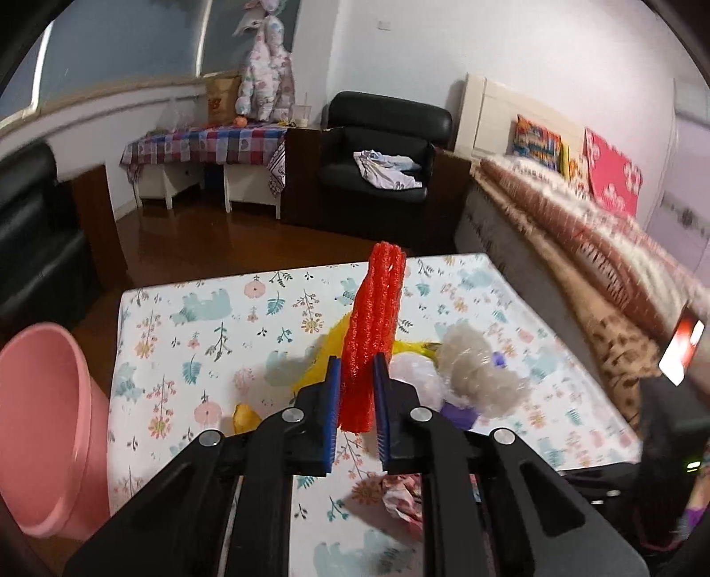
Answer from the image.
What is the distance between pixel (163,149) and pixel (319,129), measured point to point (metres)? 1.05 m
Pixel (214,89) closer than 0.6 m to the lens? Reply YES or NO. NO
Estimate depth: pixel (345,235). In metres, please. Somewhere near 1.45 m.
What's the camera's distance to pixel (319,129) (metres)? That's 1.19 m.
